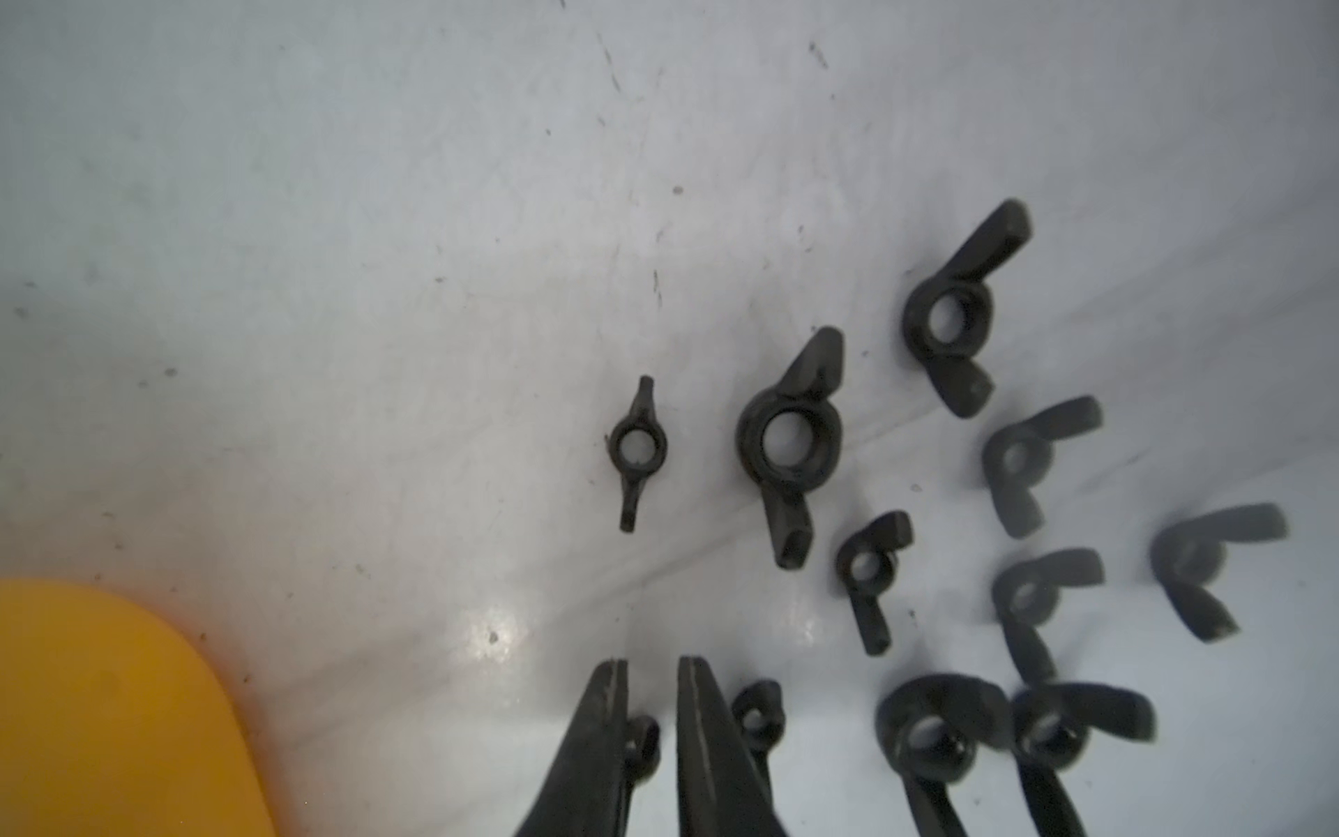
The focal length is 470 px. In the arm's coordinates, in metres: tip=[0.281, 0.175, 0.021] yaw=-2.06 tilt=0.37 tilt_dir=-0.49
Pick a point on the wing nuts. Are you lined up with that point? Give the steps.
Wing nuts: at (791, 441)
Where the gripper would land: (660, 661)
Gap right in the picture ≈ 0.026 m
Gap up in the picture ≈ 0.047 m
Picture right, in the arm's axes = (cos(yaw), sin(yaw)) = (cos(-2.06), sin(-2.06)) = (-0.470, -0.883)
Picture up, in the arm's axes = (-sin(yaw), cos(yaw)) = (0.883, -0.470)
Move = gap right * picture right + gap up * picture up = 0.026 * (-0.470, -0.883) + 0.047 * (0.883, -0.470) = (0.029, -0.045) m
New position = tip + move = (0.281, 0.175) + (0.029, -0.045) = (0.310, 0.130) m
Distance to move = sqrt(0.029^2 + (-0.045)^2) = 0.054 m
Lined up (within 0.02 m)? 0.054 >= 0.02, so no
